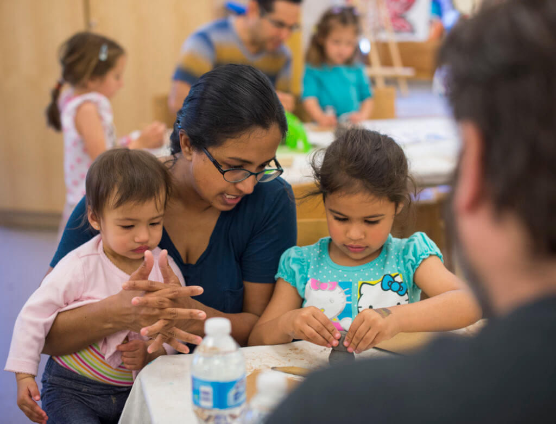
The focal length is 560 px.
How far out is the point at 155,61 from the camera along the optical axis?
4.69 m

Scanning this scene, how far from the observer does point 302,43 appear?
223 inches

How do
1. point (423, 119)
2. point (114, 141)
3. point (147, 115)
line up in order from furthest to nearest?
point (147, 115) → point (423, 119) → point (114, 141)

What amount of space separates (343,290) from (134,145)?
5.11ft

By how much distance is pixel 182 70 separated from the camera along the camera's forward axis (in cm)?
334

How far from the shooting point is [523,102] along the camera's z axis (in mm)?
507

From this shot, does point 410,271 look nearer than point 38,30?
Yes

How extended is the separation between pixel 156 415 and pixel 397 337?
0.62 m

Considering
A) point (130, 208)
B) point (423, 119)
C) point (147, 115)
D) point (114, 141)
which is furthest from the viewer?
point (147, 115)

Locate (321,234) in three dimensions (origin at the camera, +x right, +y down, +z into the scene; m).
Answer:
(0.14, 0.07, 1.83)

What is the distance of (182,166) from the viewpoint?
5.29ft

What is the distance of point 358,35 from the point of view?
4.05 metres

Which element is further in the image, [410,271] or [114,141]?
[114,141]

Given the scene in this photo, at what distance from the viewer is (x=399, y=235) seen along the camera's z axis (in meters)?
1.97

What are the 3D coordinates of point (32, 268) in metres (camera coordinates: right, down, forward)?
(-1.72, 0.40, 3.94)

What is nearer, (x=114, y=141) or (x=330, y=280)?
(x=330, y=280)

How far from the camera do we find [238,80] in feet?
4.72

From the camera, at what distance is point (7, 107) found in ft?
15.4

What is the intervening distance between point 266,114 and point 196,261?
0.46 meters

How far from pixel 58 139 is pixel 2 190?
2.36 ft

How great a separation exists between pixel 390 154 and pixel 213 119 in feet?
1.57

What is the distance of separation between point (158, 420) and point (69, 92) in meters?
2.54

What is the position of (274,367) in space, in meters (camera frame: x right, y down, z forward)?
(-0.01, 0.34, 1.21)
